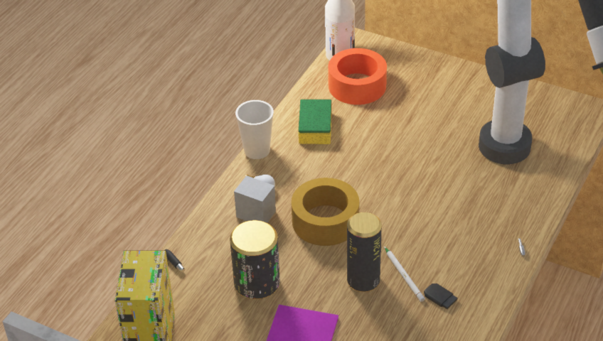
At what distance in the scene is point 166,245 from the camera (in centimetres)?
202.7

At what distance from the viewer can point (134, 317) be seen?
177.6 centimetres

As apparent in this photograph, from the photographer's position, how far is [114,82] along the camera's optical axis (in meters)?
3.31

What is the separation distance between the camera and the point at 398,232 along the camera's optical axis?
6.679 feet

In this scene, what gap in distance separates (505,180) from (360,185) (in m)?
0.25

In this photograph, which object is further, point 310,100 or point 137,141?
point 137,141

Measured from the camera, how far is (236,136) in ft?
10.28

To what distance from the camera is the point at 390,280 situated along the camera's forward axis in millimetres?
1959

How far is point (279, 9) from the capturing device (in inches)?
138.92

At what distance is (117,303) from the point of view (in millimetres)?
1755

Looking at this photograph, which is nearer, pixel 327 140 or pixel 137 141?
pixel 327 140

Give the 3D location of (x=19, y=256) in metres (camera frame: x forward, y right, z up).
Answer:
(2.844, -0.656, -0.201)

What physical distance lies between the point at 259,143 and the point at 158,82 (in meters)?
1.21

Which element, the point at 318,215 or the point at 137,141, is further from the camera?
the point at 137,141

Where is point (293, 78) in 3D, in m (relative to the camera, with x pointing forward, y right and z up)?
(3.298, -0.022, 0.248)

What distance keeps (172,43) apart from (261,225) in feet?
5.29

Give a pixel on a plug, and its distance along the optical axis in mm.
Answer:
[440,295], 1920 mm

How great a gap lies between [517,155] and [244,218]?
19.31 inches
